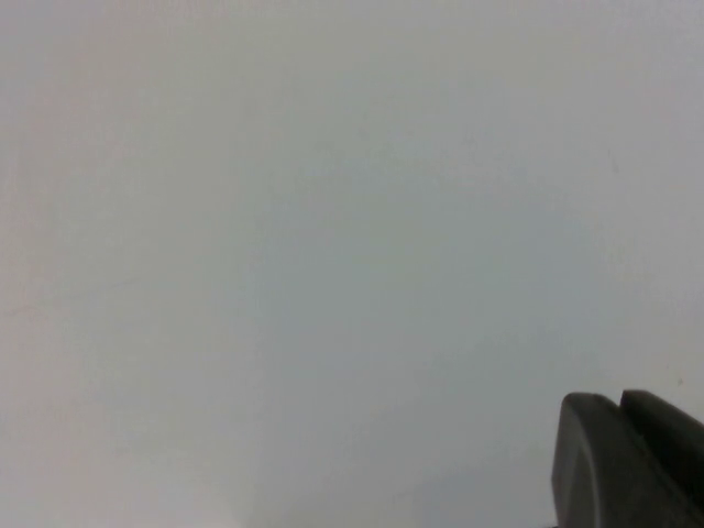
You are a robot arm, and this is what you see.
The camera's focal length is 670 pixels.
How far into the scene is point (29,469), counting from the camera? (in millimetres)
approx. 728 millimetres
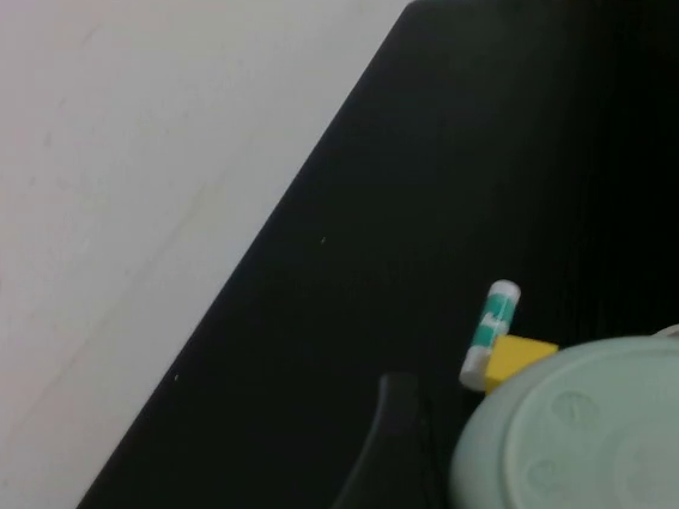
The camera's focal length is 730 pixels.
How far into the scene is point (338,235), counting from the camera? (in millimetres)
approx. 637 millimetres
